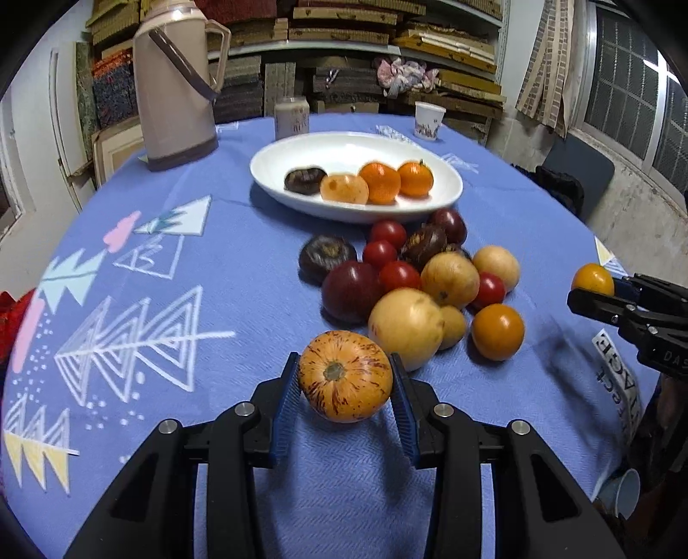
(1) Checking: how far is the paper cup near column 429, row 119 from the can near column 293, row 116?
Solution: They're about 30.7 centimetres apart.
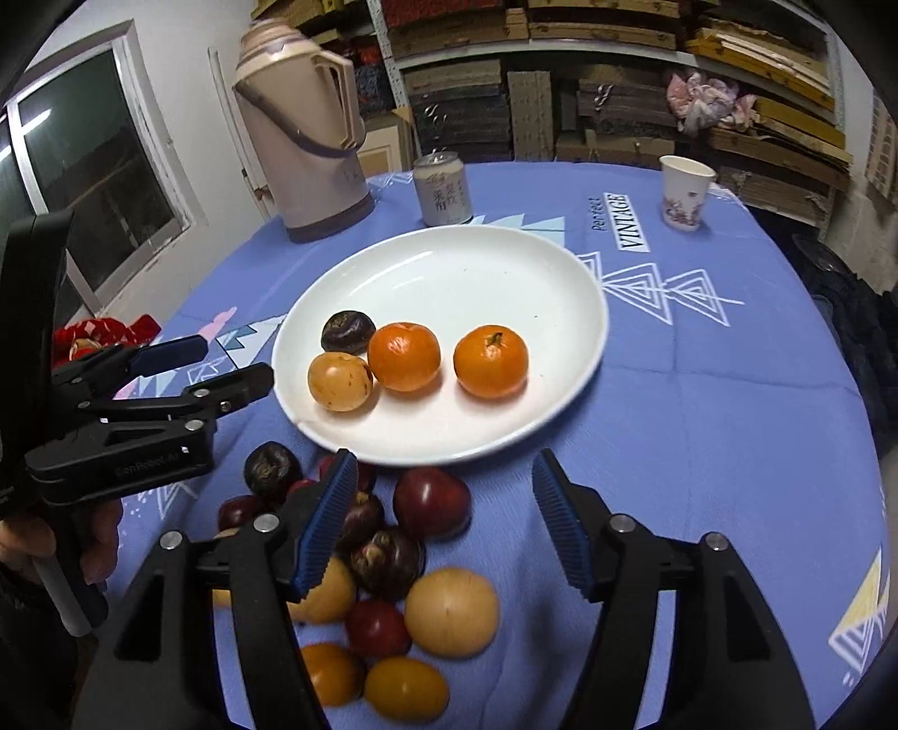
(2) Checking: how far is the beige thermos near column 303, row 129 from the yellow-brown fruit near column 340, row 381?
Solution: They're about 39.3 centimetres apart.
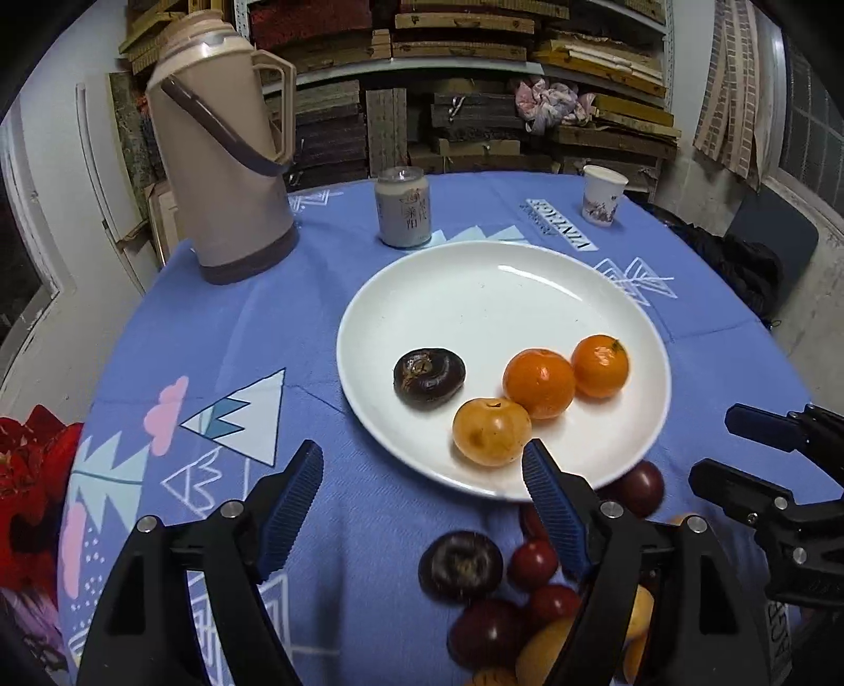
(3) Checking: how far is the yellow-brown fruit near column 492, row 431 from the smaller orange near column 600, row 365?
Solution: They're about 9.5 centimetres apart.
